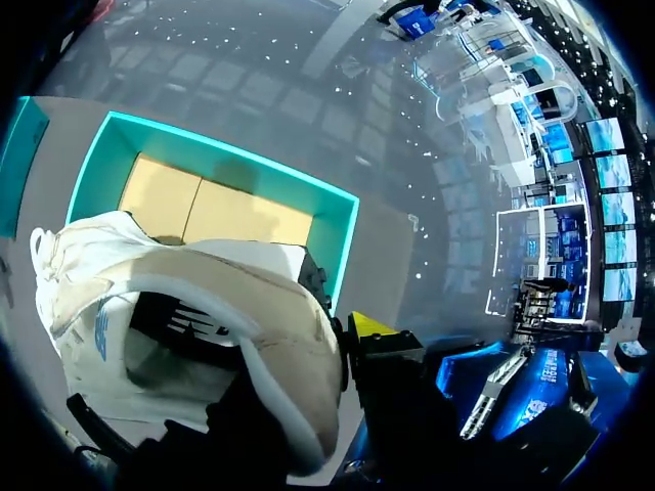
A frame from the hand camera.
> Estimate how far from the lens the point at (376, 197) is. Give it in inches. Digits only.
19.2
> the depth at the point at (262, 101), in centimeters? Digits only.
36.5
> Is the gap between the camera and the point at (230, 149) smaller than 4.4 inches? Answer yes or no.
no
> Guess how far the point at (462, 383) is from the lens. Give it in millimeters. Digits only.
1258
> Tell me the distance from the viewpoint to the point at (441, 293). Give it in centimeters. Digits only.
60.9
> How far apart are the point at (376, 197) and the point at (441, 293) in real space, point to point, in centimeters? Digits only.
38.4
